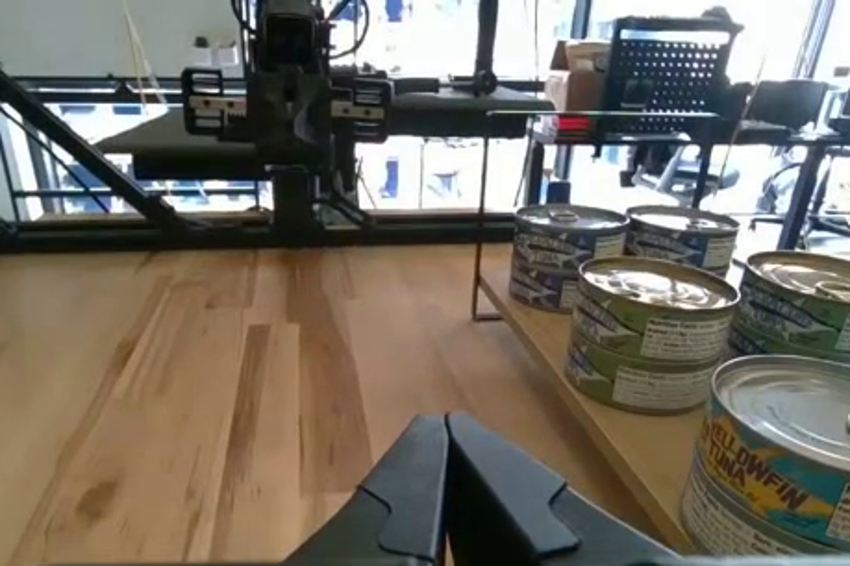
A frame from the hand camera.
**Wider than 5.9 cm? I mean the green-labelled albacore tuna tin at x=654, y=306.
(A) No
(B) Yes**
B

